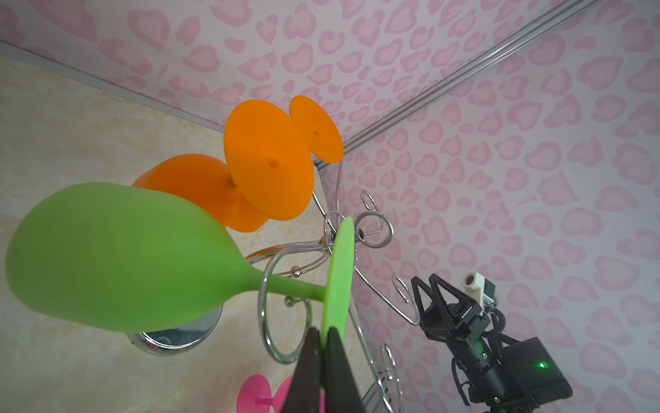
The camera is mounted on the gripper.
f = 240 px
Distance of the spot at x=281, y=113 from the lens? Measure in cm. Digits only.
16.7

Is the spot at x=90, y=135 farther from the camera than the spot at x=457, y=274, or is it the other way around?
spot at x=457, y=274

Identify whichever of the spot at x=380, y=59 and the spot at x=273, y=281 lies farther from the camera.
spot at x=380, y=59

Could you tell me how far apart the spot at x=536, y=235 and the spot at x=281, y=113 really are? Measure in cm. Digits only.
74.7

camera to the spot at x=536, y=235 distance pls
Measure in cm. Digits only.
63.7

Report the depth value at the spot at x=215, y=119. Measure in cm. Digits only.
58.7

